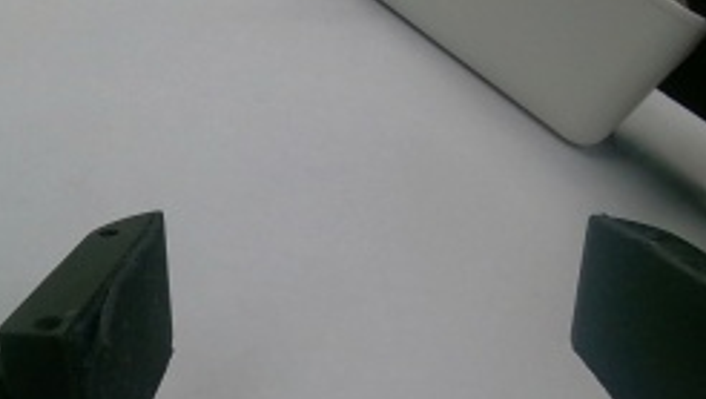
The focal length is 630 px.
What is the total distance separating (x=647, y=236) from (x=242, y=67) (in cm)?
23.8

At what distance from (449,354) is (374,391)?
1.51 inches

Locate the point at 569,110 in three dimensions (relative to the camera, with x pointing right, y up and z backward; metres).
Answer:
(0.128, 0.052, -0.384)

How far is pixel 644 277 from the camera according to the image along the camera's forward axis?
9.2 cm

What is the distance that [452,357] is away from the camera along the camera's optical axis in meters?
0.219

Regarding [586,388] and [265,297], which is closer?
[265,297]

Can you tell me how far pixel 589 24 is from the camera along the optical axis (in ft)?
1.189

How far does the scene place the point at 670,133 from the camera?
0.487 meters

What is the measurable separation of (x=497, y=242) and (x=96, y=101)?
0.180 meters

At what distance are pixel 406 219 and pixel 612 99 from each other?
0.176 meters

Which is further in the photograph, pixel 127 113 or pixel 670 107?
pixel 670 107

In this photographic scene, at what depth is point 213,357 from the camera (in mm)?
177

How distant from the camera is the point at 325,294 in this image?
0.707ft

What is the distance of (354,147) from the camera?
292 millimetres

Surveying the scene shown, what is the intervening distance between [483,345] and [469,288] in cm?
2.8

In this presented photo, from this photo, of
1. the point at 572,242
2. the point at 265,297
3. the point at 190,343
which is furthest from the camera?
the point at 572,242

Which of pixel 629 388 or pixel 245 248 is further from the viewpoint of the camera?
pixel 245 248

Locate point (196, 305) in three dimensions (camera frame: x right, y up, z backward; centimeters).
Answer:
(-4.8, -3.3, -18.8)

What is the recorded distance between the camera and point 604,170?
0.392 m

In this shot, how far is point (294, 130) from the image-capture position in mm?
281

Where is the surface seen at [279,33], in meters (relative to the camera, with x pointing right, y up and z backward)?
(-0.040, 0.090, -0.344)

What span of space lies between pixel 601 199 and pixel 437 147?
107 mm

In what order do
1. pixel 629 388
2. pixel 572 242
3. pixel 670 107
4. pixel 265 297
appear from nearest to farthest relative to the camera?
pixel 629 388, pixel 265 297, pixel 572 242, pixel 670 107
